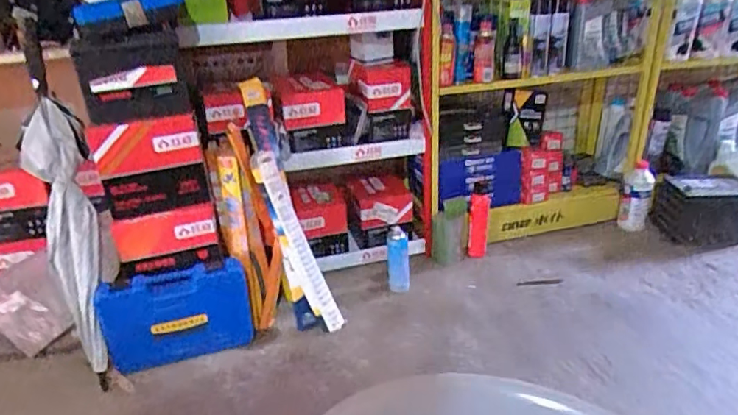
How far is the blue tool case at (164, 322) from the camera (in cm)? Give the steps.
Opposite edges: (101, 332), (249, 296)
Real span ≈ 40.7 cm
Span in pixels = √((249 - 101)² + (332 - 296)²) = 152 px
Focal length ≈ 540 px
Depth = focal length × real span / span in pixels = 540 × 40.7 / 152 = 144.6 cm
